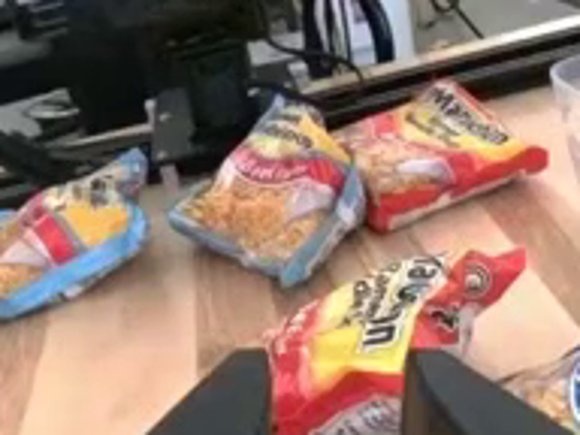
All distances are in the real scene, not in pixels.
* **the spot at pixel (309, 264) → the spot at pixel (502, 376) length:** 15 cm
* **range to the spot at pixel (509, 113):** 71 cm
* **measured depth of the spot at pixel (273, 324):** 48 cm
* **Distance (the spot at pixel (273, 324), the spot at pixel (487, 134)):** 20 cm
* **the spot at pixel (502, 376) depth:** 40 cm
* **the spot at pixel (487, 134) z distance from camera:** 59 cm
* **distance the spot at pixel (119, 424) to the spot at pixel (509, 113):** 40 cm
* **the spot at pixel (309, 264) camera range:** 52 cm
